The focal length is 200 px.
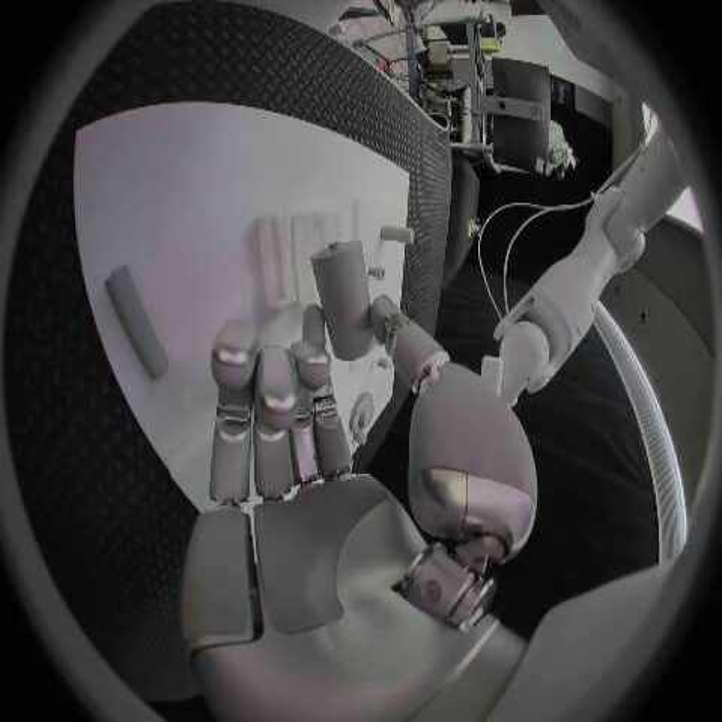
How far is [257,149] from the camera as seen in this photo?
3.84 inches

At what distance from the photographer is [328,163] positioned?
0.148 metres

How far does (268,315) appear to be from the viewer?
0.147m

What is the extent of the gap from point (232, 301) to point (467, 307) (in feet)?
6.613

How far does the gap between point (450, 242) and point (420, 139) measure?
1.037 meters

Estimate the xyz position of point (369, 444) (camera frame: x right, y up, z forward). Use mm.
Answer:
(31, -152, 444)

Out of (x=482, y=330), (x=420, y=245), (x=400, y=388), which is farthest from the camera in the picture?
(x=482, y=330)

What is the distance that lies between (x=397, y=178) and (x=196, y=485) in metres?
0.370

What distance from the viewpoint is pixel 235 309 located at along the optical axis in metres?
0.123

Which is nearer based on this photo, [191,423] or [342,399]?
[191,423]

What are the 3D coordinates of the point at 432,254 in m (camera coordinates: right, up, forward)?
(0.204, 0.225, 0.493)

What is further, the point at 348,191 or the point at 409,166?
the point at 409,166

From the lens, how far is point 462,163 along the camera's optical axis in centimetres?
97.1

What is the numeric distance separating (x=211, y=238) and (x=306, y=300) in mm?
92

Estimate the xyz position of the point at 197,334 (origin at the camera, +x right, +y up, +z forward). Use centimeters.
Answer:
(-9.8, 1.3, 10.4)

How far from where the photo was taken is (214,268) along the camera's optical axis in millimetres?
102

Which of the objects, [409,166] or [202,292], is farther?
[409,166]

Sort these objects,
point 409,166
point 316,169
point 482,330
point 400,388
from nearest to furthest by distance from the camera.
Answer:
1. point 316,169
2. point 409,166
3. point 400,388
4. point 482,330

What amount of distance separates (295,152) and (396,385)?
0.438 meters

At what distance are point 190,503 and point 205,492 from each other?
15 millimetres

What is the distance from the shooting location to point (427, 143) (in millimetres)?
311

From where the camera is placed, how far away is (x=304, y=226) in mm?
150

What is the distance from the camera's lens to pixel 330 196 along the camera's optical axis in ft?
0.530
